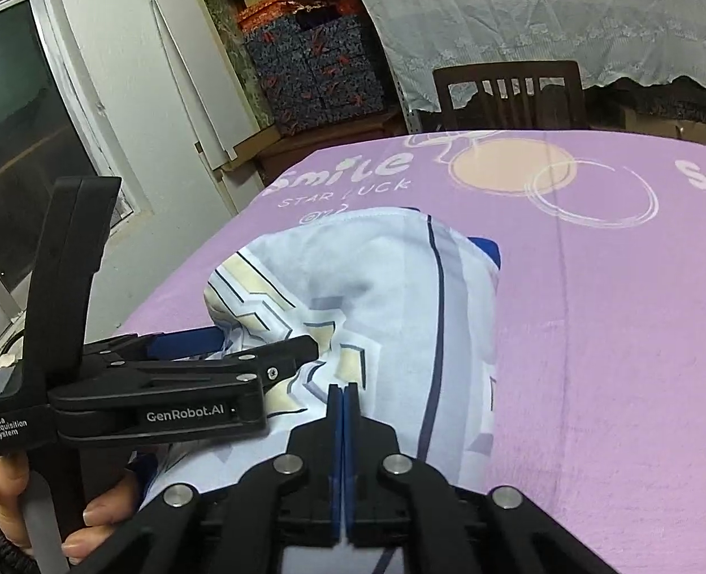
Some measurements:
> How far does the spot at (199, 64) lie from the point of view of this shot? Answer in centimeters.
Roughly 100.7 cm.
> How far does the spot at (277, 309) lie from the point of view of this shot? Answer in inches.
Roughly 7.1 in.
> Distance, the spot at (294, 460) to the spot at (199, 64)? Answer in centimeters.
Roughly 139.4 cm.
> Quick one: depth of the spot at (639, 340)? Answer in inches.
Roughly 5.7 in.
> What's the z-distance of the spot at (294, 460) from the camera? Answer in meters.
Roughly 0.076 m.
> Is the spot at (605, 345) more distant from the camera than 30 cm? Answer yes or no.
No.
